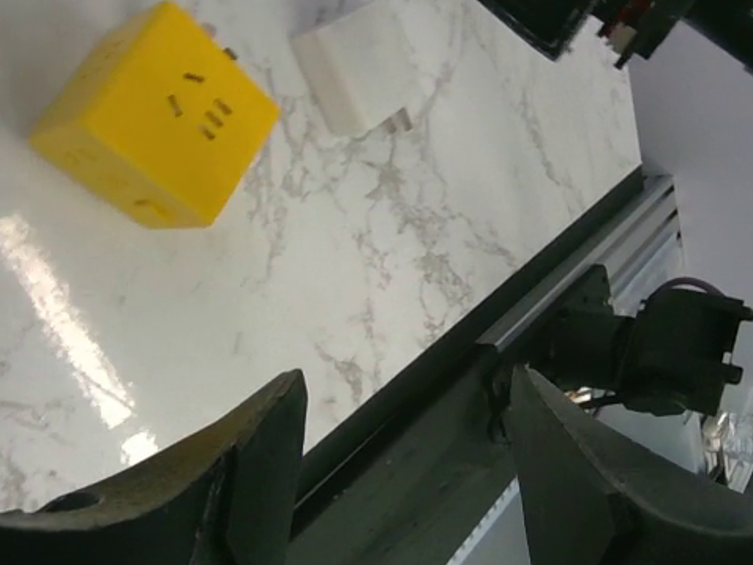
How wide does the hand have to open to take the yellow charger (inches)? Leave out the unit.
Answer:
2.9
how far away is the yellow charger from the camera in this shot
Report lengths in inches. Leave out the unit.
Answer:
8.5
